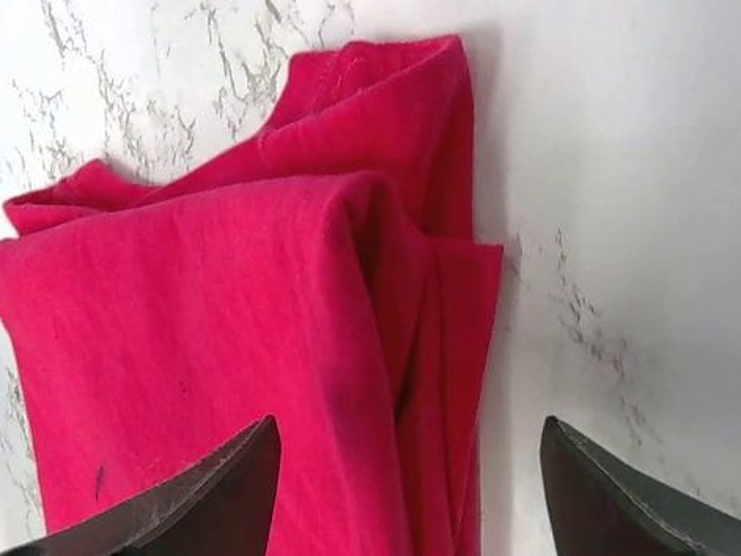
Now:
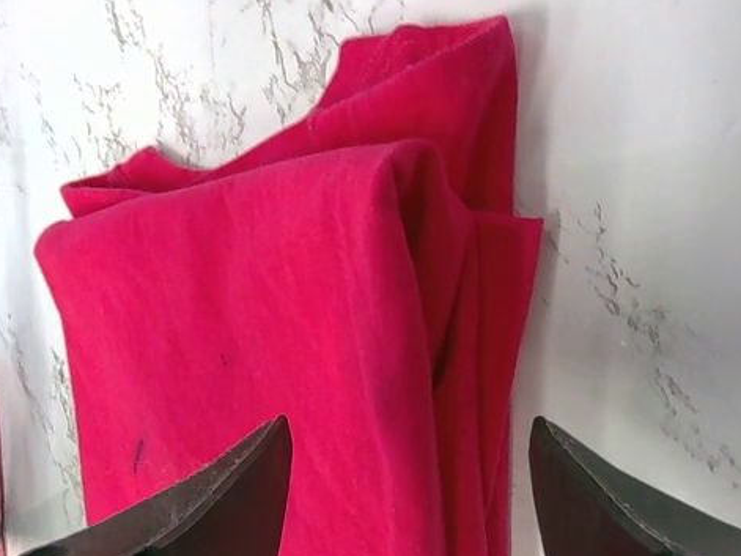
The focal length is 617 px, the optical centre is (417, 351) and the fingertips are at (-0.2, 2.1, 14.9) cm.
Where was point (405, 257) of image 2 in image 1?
[361, 294]
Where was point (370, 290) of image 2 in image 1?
[327, 327]
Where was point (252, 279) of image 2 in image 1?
[207, 307]
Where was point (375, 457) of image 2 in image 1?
[339, 492]
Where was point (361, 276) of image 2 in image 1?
[317, 312]
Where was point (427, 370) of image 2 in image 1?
[388, 405]
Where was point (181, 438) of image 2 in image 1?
[142, 464]
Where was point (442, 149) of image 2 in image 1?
[397, 179]
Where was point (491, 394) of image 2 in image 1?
[456, 425]
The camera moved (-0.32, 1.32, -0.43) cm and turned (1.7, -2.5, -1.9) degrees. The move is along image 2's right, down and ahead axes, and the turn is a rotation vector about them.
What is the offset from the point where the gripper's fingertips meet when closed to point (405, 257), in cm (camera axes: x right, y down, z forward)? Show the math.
In image 1: (361, 294)
Lens distortion: small
Corrected for the turn = (361, 294) rotated by (-1.7, 2.5, 1.9) degrees = (390, 311)
Parallax in y = 311 - 257 = 54 px
Pixels from centre = 311 - 351 = -40 px
Depth = (focal length * move down - pixels from centre * move ahead) / parallax = (617 * 1.32 - (-40) * (-0.43)) / 54 = (814.44 - 17.2) / 54 = 797.24 / 54 = 14.8 cm
Right of the camera = (x - centre x) * depth / focal length = (405 - 417) * 14.8 / 617 = -0.3 cm
Down from the camera = (y - centre y) * depth / focal length = (257 - 351) * 14.8 / 617 = -2.3 cm
From the fingertips = (right, down, depth) - fingertips = (-0.3, -2.3, 14.8) - (-0.2, 2.1, 14.9) = (-0.1, -4.4, -0.1) cm
Is that point where the fingertips would close? no
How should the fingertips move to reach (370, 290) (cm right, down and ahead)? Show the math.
In image 1: (327, 327)
Lens distortion: small
Corrected for the turn = (327, 327) rotated by (-1.7, 2.5, 1.9) degrees = (355, 343)
Parallax in y = 343 - 290 = 53 px
Pixels from centre = 343 - 351 = -8 px
Depth = (focal length * move down - pixels from centre * move ahead) / parallax = (617 * 1.32 - (-8) * (-0.43)) / 53 = (814.44 - 3.44) / 53 = 811 / 53 = 15.3 cm
Right of the camera = (x - centre x) * depth / focal length = (370 - 417) * 15.3 / 617 = -1.2 cm
Down from the camera = (y - centre y) * depth / focal length = (290 - 351) * 15.3 / 617 = -1.5 cm
From the fingertips = (right, down, depth) - fingertips = (-1.2, -1.5, 15.3) - (-0.2, 2.1, 14.9) = (-1.0, -3.6, 0.4) cm
Is that point where the fingertips would close? no
